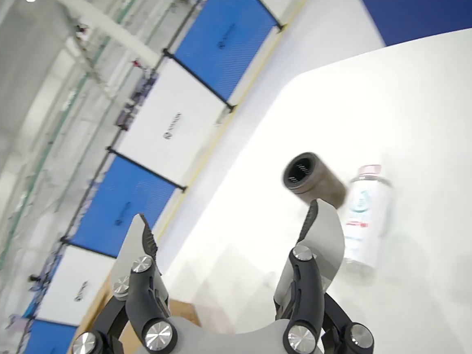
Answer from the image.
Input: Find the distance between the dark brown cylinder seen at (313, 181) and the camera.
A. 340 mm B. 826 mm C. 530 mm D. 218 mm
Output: D.
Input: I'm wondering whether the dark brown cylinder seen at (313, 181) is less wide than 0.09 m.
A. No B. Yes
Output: B.
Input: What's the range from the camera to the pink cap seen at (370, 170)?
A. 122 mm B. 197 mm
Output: B.
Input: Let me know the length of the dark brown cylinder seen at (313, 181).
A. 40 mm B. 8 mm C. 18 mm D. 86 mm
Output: D.
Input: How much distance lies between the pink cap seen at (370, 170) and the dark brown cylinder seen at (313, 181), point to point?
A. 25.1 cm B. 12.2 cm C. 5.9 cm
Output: C.
